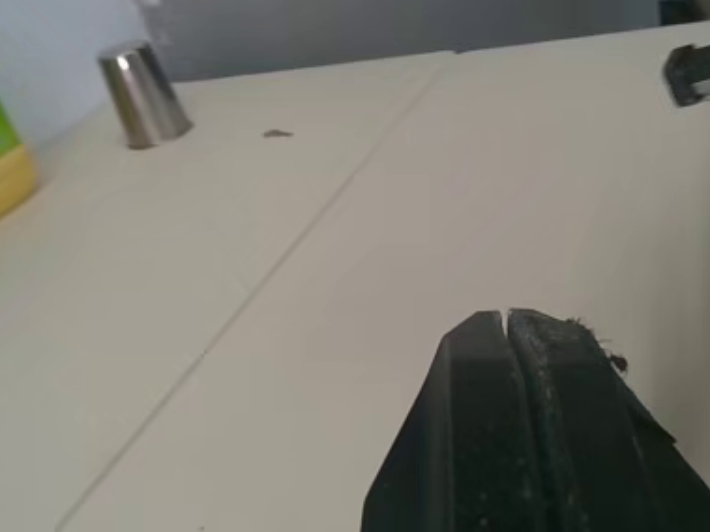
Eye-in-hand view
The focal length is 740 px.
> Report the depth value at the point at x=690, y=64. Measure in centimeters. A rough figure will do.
16 cm
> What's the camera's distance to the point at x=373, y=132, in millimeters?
505 mm
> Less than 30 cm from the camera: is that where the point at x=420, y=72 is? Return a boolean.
false
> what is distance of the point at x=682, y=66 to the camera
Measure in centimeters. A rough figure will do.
16 cm
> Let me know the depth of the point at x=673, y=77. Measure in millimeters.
158 mm
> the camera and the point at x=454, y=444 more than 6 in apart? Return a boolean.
false
